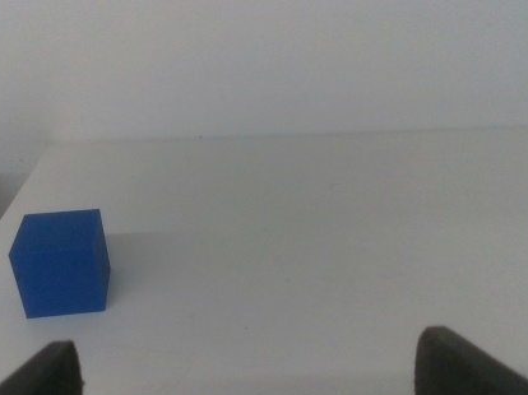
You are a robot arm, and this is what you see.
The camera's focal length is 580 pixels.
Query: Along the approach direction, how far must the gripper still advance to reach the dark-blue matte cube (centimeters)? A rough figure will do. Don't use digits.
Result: twenty-three centimetres
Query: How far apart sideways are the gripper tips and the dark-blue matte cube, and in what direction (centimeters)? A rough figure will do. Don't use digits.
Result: left eleven centimetres
